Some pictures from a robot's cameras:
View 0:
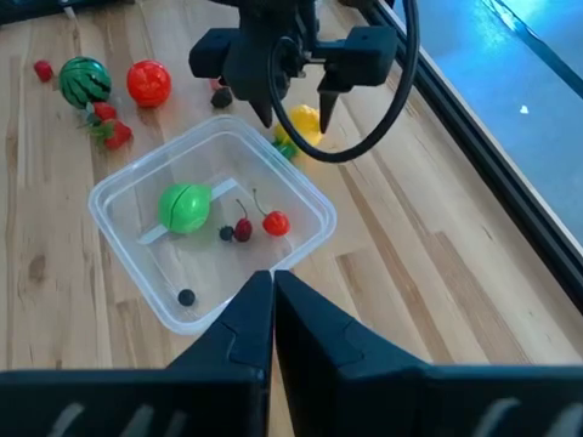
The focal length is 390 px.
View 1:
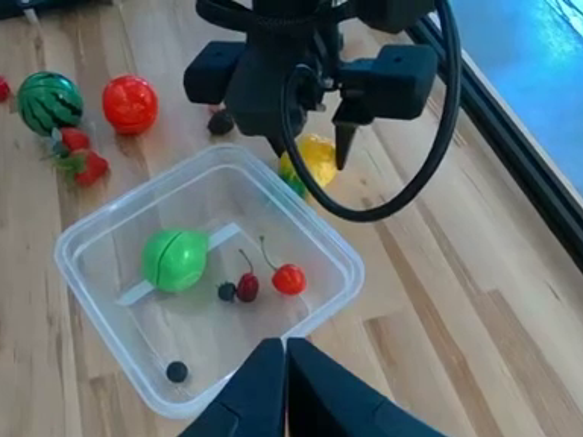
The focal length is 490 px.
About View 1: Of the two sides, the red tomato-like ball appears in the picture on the left.
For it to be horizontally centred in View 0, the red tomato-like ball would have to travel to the right.
